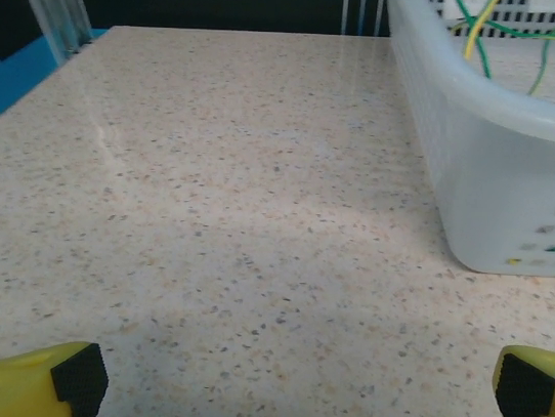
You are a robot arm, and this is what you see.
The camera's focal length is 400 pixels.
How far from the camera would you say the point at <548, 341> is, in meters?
I'd estimate 0.163 m.

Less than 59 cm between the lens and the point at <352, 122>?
yes

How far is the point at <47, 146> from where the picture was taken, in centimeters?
28.0 cm from the camera.

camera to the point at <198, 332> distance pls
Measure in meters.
It's roughly 0.171 m from the lens.

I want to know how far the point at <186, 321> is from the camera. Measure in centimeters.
Depth: 17.5 cm.

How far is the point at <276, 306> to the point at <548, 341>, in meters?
It's about 0.117 m.

